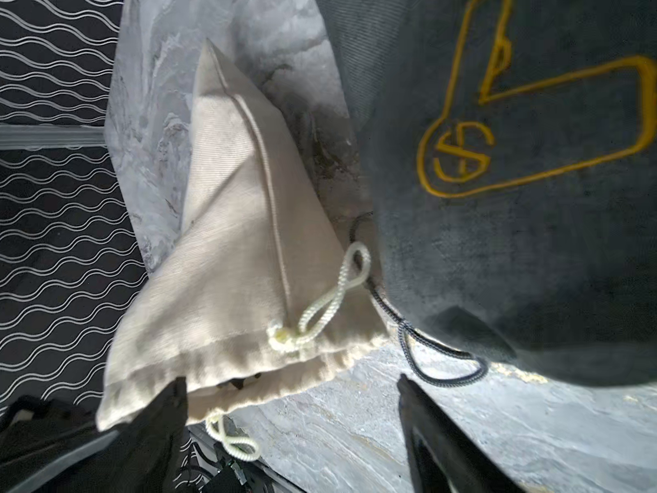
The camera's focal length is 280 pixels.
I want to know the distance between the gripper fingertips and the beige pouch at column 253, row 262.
Approximately 68 millimeters
